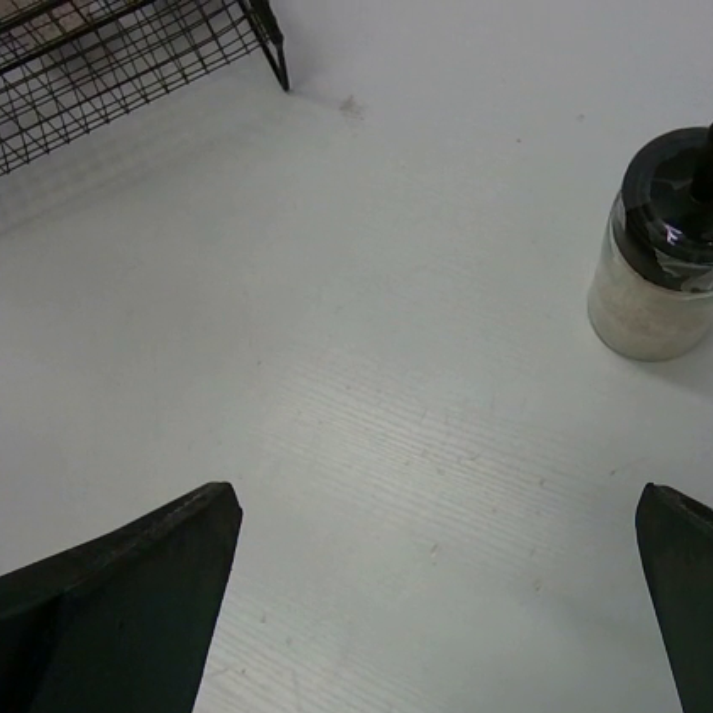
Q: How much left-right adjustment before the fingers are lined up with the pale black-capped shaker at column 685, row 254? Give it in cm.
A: right: 9.3 cm
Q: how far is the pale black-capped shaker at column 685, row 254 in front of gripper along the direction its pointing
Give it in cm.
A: 12.3 cm
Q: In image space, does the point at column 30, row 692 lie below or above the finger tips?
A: below
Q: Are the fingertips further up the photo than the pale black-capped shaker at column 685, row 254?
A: no
